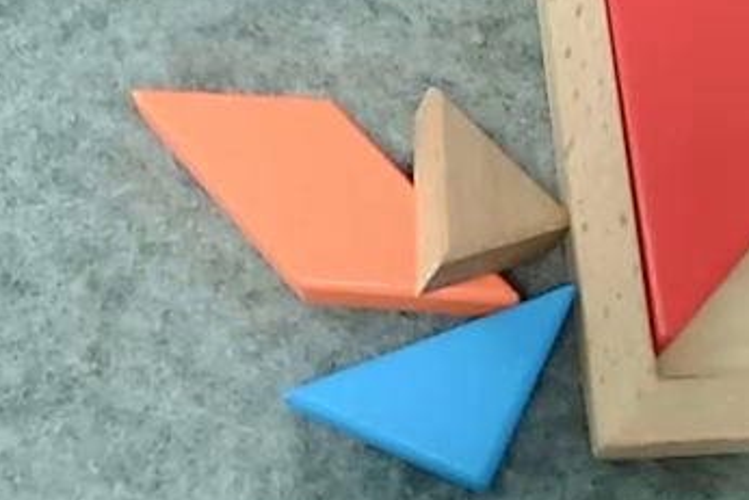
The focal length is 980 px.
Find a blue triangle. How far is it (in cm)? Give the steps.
Position in the image: (440, 403)
Endpoints: (427, 338), (483, 488)
Size in the image = √((483 - 427)² + (488 - 338)²) = 160 px
Physical size ≈ 2.4 cm
Distance = focal length · physical size / size in the image = 980 · 2.4 / 160 = 14.7 cm
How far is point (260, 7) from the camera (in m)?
0.179
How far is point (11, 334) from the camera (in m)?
0.167
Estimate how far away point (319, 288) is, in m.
0.155
